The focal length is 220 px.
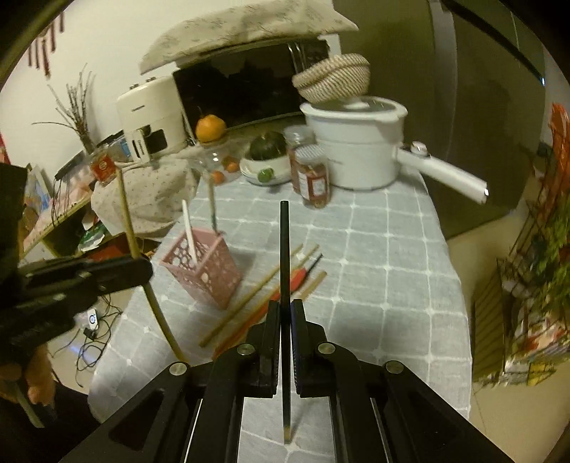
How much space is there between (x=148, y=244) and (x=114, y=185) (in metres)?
0.282

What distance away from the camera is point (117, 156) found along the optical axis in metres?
0.614

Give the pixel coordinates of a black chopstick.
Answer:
(284, 249)

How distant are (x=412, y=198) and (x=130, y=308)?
24.79 inches

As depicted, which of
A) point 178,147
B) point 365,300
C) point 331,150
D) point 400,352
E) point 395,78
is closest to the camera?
point 400,352

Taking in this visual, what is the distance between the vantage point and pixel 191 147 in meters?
0.628

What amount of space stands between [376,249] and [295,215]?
6.85 inches

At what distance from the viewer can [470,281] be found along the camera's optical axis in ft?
1.892

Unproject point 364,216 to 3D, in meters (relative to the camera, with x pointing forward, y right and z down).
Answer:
(0.404, 0.152, -0.065)

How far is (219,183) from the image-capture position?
0.572 meters

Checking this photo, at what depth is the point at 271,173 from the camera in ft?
1.484

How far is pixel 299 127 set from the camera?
1.300ft

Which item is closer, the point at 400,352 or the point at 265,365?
the point at 265,365

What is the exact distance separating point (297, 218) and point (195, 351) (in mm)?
304

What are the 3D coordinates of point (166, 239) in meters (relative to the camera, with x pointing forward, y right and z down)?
(0.462, -0.284, -0.026)

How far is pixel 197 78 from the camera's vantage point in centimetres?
42.7

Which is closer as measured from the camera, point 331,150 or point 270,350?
point 270,350

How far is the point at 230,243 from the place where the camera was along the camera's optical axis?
41.5 cm
